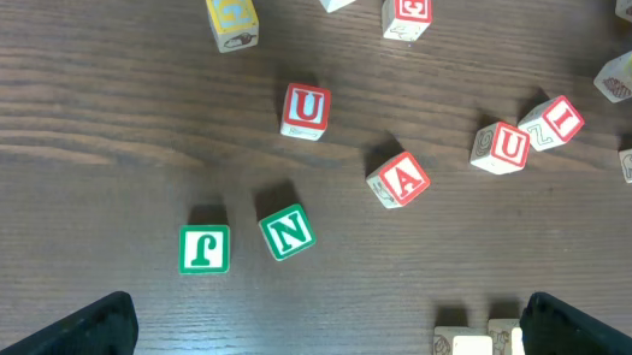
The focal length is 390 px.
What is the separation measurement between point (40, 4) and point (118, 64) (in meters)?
0.07

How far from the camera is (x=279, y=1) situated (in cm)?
31.3

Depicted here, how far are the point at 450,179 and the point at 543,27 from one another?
0.18m

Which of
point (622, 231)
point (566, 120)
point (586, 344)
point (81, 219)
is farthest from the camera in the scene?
point (622, 231)

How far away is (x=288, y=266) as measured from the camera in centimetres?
28.5

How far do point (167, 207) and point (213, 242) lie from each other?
5.2 cm

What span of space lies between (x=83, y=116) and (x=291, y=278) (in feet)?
0.61

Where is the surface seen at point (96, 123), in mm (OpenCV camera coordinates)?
(-153, -38, 276)

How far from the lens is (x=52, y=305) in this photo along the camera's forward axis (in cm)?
25.5

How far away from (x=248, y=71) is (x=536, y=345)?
26.4cm

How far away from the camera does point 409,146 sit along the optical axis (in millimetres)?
314

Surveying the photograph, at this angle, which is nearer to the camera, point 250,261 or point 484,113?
point 250,261

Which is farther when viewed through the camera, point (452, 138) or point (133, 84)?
point (452, 138)

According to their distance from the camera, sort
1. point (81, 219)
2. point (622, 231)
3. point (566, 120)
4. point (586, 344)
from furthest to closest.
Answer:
1. point (622, 231)
2. point (566, 120)
3. point (81, 219)
4. point (586, 344)

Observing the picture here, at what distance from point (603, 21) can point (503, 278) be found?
10.72 inches

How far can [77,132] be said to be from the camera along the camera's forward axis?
10.72 inches

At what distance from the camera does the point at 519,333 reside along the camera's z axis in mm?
276

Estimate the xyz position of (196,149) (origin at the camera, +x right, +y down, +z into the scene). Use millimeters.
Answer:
(-86, -20, 285)

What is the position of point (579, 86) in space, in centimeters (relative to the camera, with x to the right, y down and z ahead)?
(24.4, -8.5, 35.3)

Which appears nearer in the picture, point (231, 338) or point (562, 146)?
point (231, 338)

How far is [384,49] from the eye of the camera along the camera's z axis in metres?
0.32

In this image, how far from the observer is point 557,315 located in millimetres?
81

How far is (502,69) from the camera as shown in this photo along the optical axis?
0.34 meters
